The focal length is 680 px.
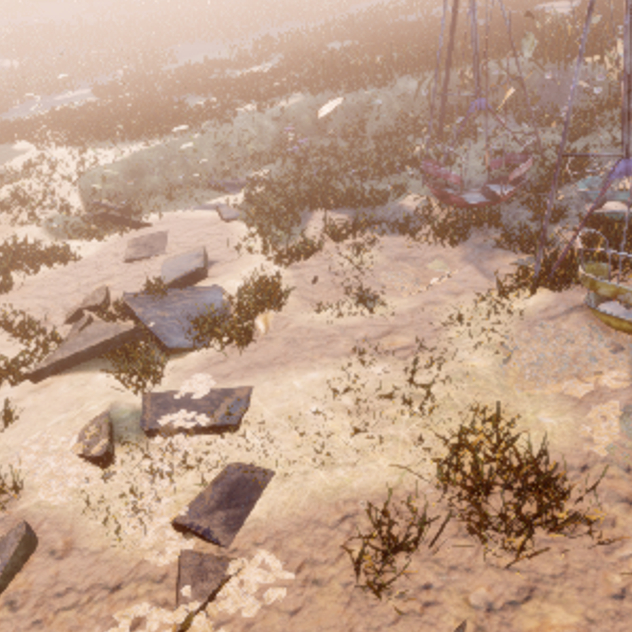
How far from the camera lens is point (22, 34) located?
5088 cm

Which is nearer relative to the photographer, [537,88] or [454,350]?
[454,350]

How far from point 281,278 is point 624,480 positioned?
6672mm

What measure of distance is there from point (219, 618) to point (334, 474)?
209cm

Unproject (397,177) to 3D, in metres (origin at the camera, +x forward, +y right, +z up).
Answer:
(17.21, 2.09, 3.53)

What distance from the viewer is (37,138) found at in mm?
26023

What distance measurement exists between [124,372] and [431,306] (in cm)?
491

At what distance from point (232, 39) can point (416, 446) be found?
46613 mm

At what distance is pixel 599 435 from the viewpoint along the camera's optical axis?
760 cm

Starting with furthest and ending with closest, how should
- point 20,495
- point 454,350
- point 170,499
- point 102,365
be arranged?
point 102,365 → point 454,350 → point 20,495 → point 170,499

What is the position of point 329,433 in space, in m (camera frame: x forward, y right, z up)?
(8.48, 0.18, -1.47)

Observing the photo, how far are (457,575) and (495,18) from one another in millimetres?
31844

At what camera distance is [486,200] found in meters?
14.6

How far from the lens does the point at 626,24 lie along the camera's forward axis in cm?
921

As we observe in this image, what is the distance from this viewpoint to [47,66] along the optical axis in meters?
43.7

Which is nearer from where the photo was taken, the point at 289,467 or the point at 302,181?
the point at 289,467

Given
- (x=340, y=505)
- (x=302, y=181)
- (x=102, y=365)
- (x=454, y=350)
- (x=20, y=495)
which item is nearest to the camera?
(x=340, y=505)

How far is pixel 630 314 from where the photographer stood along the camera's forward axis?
30.1 feet

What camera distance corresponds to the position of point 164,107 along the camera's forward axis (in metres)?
25.6

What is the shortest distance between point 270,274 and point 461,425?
6462 millimetres

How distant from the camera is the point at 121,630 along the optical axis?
6.38m

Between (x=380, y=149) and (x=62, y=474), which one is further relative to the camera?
(x=380, y=149)

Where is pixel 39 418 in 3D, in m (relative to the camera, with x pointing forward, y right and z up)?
(10.07, -4.08, -1.52)
